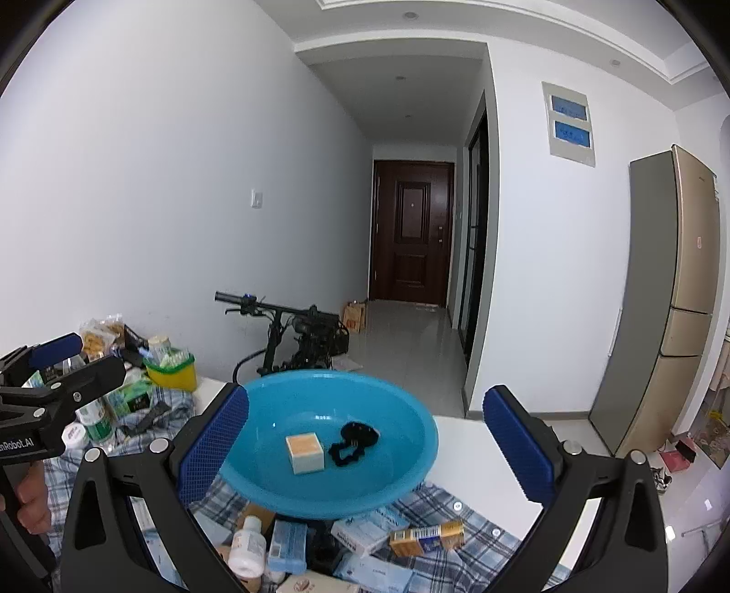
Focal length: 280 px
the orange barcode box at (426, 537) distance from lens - 23.0 centimeters
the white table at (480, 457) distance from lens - 43.2 centimeters
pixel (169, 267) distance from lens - 85.5 centimeters
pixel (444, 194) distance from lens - 375.5 centimeters
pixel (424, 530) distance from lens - 23.9 centimeters
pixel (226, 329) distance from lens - 124.4 centimeters
